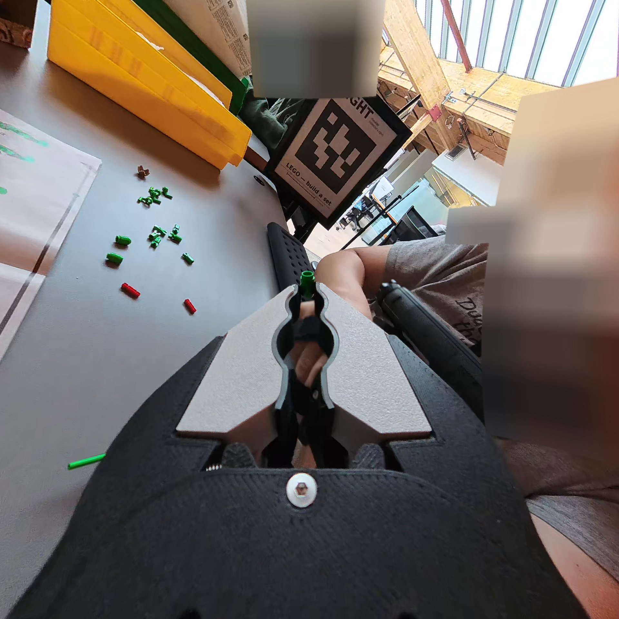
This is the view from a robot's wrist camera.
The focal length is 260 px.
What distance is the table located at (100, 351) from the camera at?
18.4 centimetres
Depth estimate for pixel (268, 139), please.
92.5 centimetres
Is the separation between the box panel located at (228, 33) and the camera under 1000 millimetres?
yes
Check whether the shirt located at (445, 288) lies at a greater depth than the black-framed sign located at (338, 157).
no
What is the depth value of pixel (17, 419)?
13.7 centimetres
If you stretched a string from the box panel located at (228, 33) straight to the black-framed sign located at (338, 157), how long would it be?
38.8 centimetres
